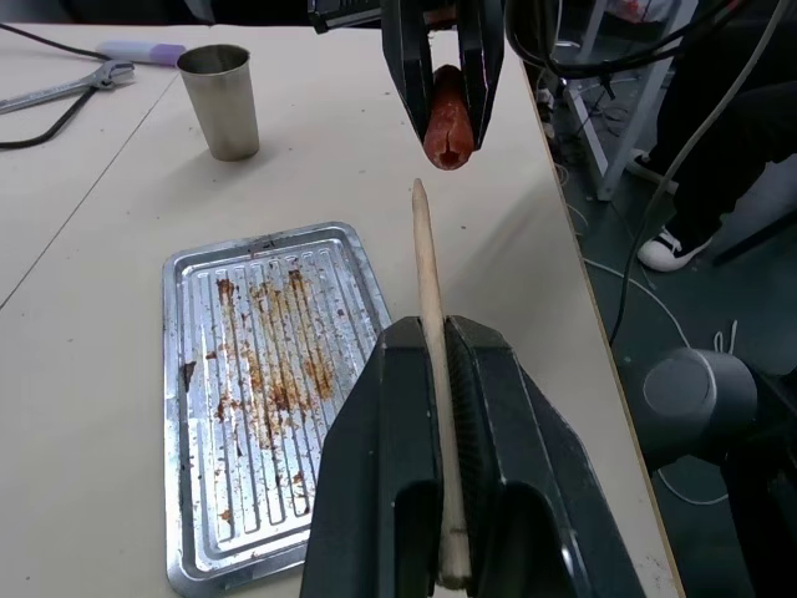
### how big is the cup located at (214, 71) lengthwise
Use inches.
3.7 inches.

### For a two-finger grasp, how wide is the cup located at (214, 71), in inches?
2.0 inches.

